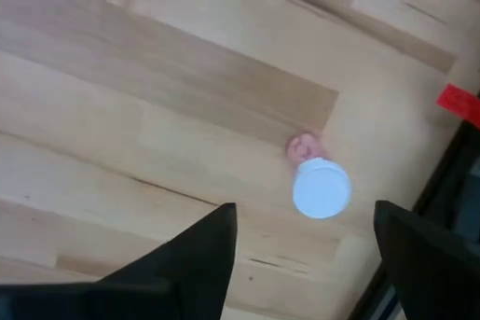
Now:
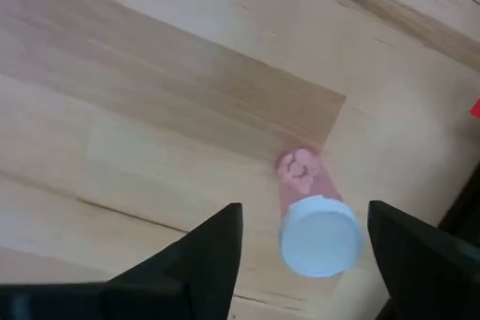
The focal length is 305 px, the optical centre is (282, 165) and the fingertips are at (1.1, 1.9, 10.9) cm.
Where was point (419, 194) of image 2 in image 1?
[404, 171]
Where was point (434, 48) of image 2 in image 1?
[406, 54]
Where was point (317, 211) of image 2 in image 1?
[319, 168]
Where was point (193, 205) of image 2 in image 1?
[221, 182]
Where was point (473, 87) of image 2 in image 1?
[438, 83]
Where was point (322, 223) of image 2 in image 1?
[323, 175]
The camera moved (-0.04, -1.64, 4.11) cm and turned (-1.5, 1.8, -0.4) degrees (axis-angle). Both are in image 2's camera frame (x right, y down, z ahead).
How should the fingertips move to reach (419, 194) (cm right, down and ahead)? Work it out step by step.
Match in image 1: (404, 171)
Lens distortion: small
Without the rotation = (404, 171) rotated by (1.5, -1.8, 0.4) degrees = (393, 164)
Disparity in y = 164 − 194 = -30 px
Pixels from centre = 164 − 165 = -1 px
Depth = (focal length × move down − pixels from centre × move ahead) ÷ disparity = (305 × (-1.64) − (-1) × 4.11) ÷ (-30) = (-500.2 − (-4.11)) ÷ (-30) = -496.09 ÷ (-30) = 16.5 cm
Right of the camera = (x − centre x) × depth ÷ focal length = (419 − 282) × 16.5 ÷ 305 = 7.4 cm
Down from the camera = (y − centre y) × depth ÷ focal length = (194 − 165) × 16.5 ÷ 305 = 1.6 cm
From the fingertips = (right, down, depth) − fingertips = (7.4, 1.6, 16.5) − (1.1, 1.9, 10.9) = (6.3, -0.3, 5.6) cm
Between the fingers? no
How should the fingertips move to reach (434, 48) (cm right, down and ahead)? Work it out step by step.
Match in image 1: (406, 54)
Lens distortion: small
Without the rotation = (406, 54) rotated by (1.5, -1.8, 0.4) degrees = (397, 47)
Disparity in x = 397 − 434 = -37 px
Pixels from centre = 397 − 282 = 115 px
Depth = (focal length × move right − pixels from centre × move ahead) ÷ disparity = (305 × (-0.04) − 115 × 4.11) ÷ (-37) = (-12.2 − 472.65) ÷ (-37) = -484.85 ÷ (-37) = 13.1 cm
Right of the camera = (x − centre x) × depth ÷ focal length = (434 − 282) × 13.1 ÷ 305 = 6.5 cm
Down from the camera = (y − centre y) × depth ÷ focal length = (48 − 165) × 13.1 ÷ 305 = -5.0 cm
From the fingertips = (right, down, depth) − fingertips = (6.5, -5.0, 13.1) − (1.1, 1.9, 10.9) = (5.4, -6.9, 2.2) cm
Between the fingers? no
